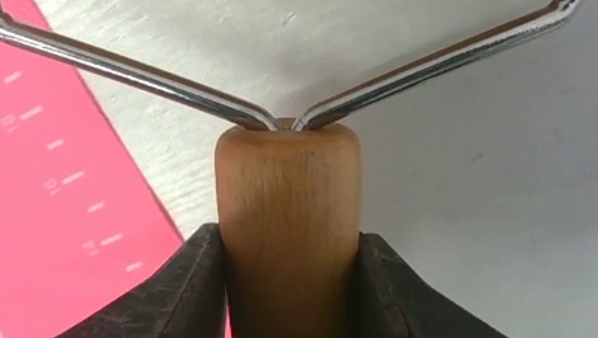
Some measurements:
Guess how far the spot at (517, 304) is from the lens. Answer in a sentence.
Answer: The z-distance from the camera to the spot at (517, 304) is 0.170 m.
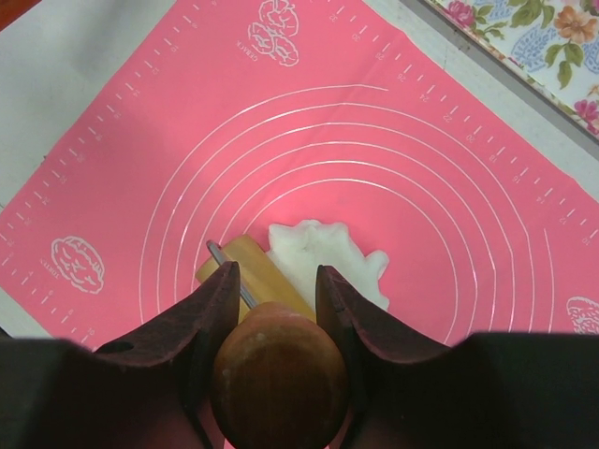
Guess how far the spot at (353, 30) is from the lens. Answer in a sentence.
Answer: The z-distance from the camera to the spot at (353, 30) is 0.256 m.
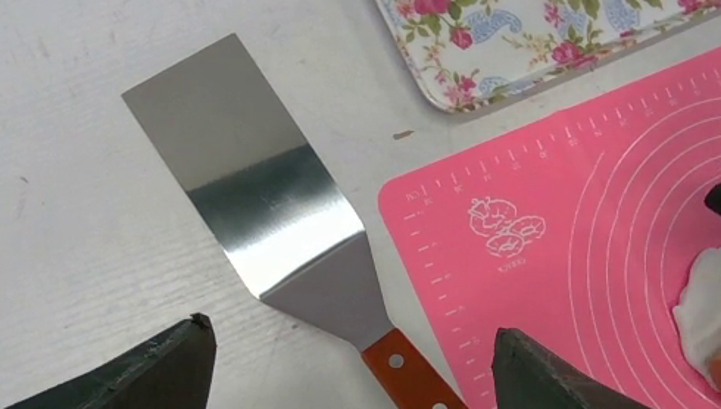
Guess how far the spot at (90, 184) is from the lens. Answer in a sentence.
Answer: The z-distance from the camera to the spot at (90, 184) is 0.335 m.
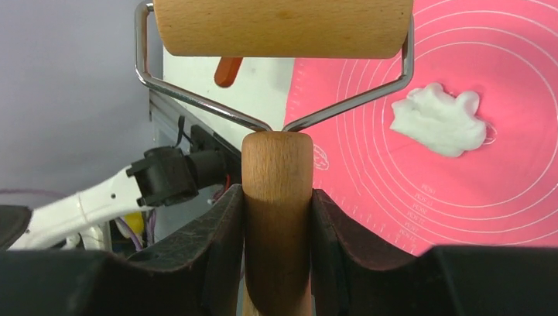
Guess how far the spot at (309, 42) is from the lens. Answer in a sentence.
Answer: The z-distance from the camera to the spot at (309, 42) is 0.121 m.
